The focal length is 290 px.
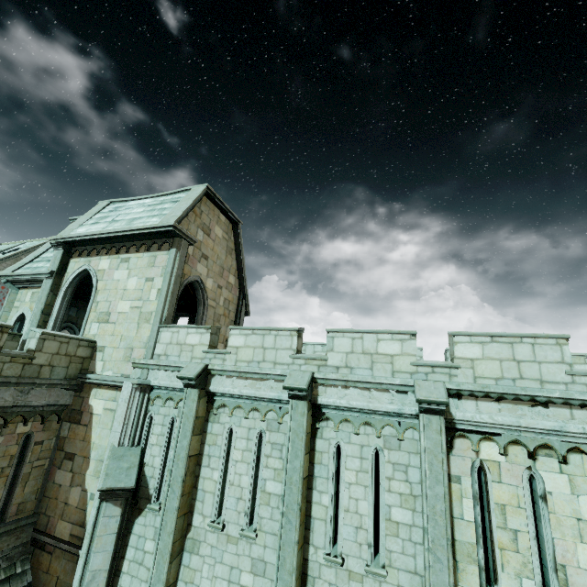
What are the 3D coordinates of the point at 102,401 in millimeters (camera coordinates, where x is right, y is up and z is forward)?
(-6704, -3778, 10289)

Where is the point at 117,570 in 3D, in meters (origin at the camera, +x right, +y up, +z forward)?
(-5.00, -7.89, 8.35)

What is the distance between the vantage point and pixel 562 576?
18.7 ft

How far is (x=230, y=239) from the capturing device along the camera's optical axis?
51.2 ft

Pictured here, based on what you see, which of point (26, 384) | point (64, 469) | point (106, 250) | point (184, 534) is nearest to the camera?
point (184, 534)

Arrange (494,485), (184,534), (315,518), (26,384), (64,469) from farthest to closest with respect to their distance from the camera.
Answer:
(64,469) > (26,384) > (184,534) > (315,518) > (494,485)

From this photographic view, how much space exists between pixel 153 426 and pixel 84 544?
3.43 meters

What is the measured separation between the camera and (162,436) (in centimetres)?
933

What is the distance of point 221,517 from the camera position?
805cm

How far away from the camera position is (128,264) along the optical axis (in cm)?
1203

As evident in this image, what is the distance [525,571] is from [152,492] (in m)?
9.39

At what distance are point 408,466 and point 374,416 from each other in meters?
1.28

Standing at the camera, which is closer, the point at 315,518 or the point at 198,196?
the point at 315,518

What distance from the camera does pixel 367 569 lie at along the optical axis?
6.57m

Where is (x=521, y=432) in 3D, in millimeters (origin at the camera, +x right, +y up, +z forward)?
(5048, -3077, 6500)

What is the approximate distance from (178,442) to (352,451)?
4960 mm

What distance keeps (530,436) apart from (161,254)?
12512mm

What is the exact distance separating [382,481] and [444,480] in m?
1.45

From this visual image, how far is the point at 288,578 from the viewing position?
662 cm

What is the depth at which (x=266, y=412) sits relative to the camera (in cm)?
845

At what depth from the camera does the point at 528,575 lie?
5.85 metres

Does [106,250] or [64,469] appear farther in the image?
[106,250]

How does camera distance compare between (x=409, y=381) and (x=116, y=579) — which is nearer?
(x=409, y=381)
